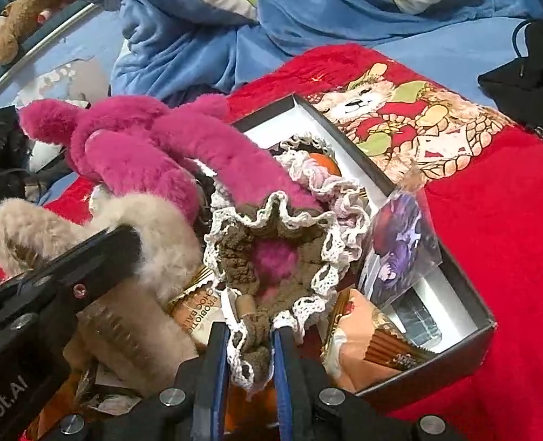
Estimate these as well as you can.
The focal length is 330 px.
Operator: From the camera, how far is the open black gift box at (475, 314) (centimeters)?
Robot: 10.3 centimeters
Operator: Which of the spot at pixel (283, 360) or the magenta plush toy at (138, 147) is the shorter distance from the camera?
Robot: the spot at pixel (283, 360)
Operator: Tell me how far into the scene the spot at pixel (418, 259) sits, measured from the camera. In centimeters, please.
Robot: 12.0 centimeters
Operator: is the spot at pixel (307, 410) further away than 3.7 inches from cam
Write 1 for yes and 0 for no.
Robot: 0
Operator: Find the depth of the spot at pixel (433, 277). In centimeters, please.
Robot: 13.9 centimeters
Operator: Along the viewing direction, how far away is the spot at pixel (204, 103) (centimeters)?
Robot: 23.4 centimeters
